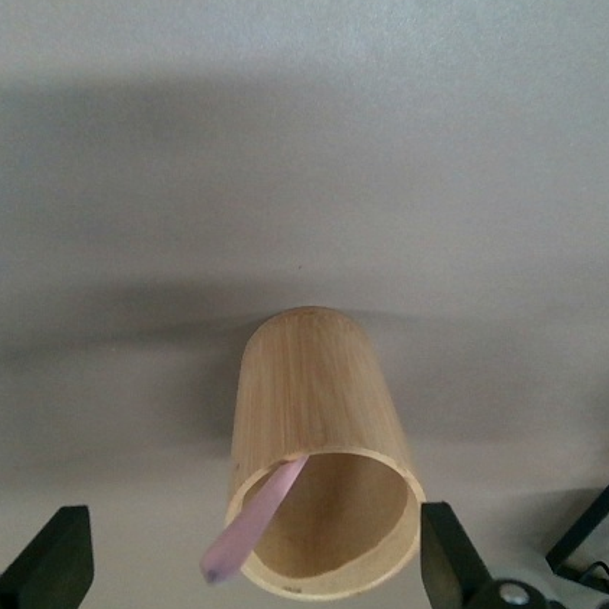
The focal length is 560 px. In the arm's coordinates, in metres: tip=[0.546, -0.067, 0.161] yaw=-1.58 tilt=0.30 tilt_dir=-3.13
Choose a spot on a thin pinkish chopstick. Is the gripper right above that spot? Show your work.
Thin pinkish chopstick: at (251, 523)
Spot straight below the gripper: (258, 510)
Gap right in the image ≈ -0.001 m
Gap up in the image ≈ 0.007 m, ignoring height (the point only appears below the landing spot because of the viewpoint)
Image right, in the arm's axes = (cos(yaw), sin(yaw)) = (cos(-1.58), sin(-1.58)) = (-0.009, -1.000)
Image up, in the arm's axes = (-sin(yaw), cos(yaw)) = (1.000, -0.009)
Move = gap right · image right + gap up · image up = -0.001 · (-0.009, -1.000) + 0.007 · (1.000, -0.009) = (0.007, 0.001) m
New position = tip + move = (0.546, -0.067) + (0.007, 0.001) = (0.553, -0.066) m
Distance to move = √(0.007² + 0.001²) = 0.007 m
Lined up (within 0.02 m)? 0.007 < 0.02, so yes
